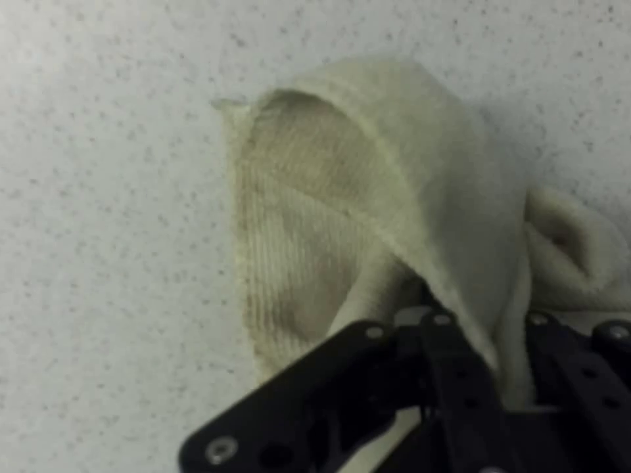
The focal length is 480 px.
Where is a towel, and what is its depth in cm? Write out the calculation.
Location: (328, 225)
Edges: (235, 256), (602, 216)
Apparent span = sqrt((602 - 235)^2 + (256 - 216)^2) = 369 px
True span: about 12.2 cm
Depth = focal length * true span / apparent span = 480 * 12.2 / 369 = 15.9 cm
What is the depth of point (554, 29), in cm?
16.1
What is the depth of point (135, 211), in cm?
16.5
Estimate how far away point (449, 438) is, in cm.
7.8
